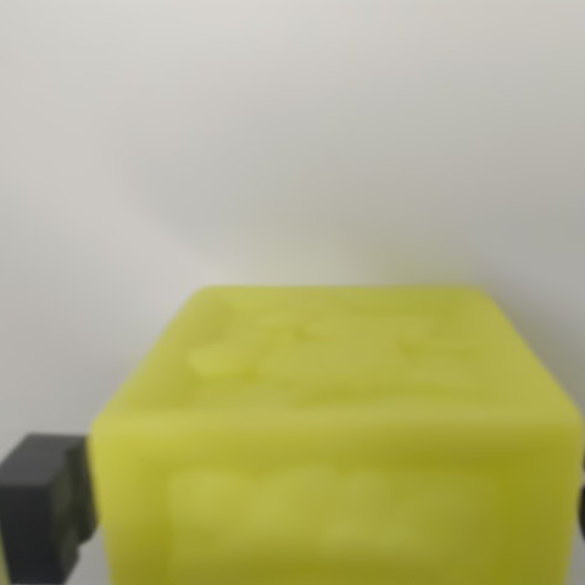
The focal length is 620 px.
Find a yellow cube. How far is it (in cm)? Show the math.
Location: (336, 414)
Edges: (89, 435), (584, 435)
Apparent size = 584 - 89 = 495 px
Actual size: about 5.5 cm
Depth = focal length * actual size / apparent size = 620 * 5.5 / 495 = 6.9 cm
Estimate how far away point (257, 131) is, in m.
0.109
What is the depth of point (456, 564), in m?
0.074
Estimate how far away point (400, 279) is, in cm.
11.7
